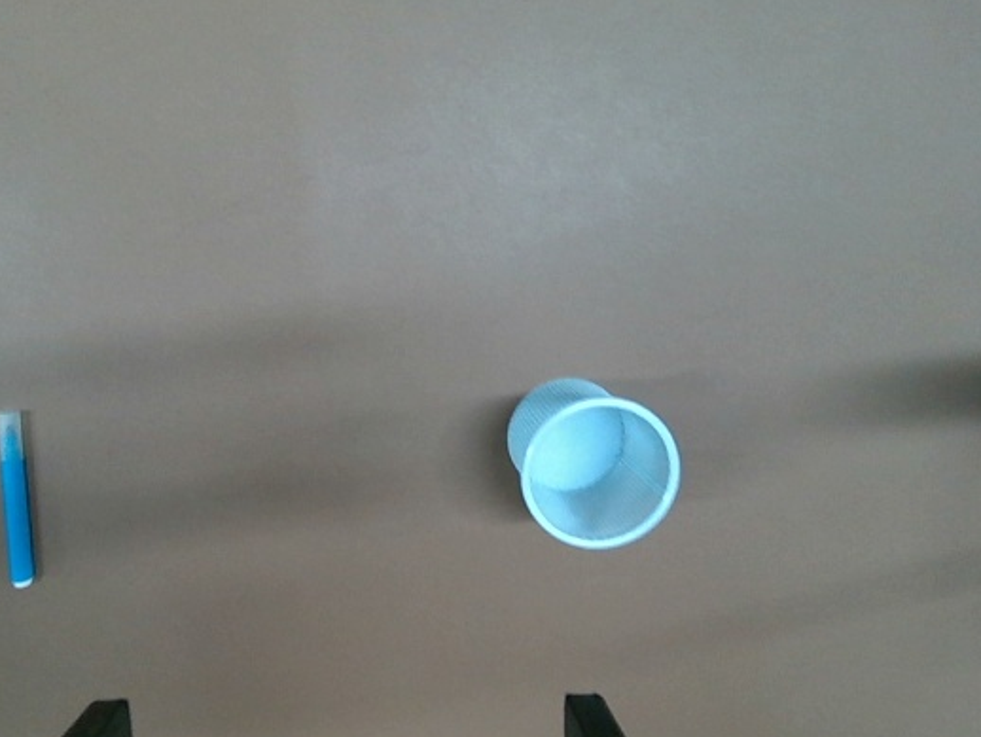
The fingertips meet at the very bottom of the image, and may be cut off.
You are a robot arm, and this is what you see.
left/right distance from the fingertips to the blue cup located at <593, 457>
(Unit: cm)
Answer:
15.0 centimeters right.
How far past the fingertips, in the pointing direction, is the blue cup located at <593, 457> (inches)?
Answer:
13.7 inches.
